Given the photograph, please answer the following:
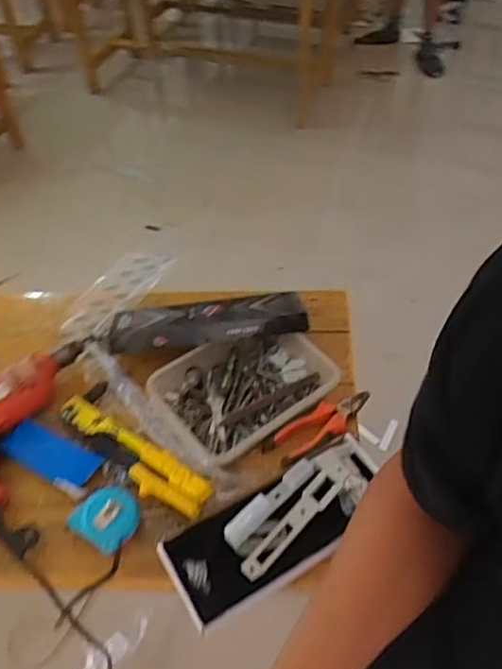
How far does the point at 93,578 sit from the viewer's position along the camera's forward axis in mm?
697

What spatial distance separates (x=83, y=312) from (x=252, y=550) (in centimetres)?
45.6

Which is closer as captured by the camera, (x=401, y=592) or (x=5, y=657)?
(x=401, y=592)

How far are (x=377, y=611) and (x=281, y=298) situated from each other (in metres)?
0.56

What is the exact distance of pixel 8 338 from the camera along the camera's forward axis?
93.9 cm

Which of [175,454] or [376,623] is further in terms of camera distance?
[175,454]

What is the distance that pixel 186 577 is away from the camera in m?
0.68

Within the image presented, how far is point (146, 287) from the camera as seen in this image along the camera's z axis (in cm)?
101.3

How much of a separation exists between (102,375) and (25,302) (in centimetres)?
27.2

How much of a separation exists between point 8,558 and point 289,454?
364 mm

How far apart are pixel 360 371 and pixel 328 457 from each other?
3.159ft

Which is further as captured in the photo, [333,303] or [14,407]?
[333,303]

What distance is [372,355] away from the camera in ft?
5.60

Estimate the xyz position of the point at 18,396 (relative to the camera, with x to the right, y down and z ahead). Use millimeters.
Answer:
(-308, 82, 802)

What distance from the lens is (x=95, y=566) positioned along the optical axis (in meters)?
0.70

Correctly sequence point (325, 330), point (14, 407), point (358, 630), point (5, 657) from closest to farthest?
point (358, 630), point (14, 407), point (325, 330), point (5, 657)

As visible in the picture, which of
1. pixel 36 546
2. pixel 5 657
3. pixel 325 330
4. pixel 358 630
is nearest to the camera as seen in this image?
pixel 358 630

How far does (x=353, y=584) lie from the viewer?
1.448 feet

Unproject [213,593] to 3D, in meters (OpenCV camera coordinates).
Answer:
(-0.042, 0.289, 0.669)

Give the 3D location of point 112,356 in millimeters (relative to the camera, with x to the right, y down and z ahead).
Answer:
(-199, 32, 871)

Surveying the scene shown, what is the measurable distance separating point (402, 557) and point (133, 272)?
0.69 metres

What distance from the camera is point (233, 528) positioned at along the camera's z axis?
0.69 m

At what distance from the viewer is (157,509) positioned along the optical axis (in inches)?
29.13
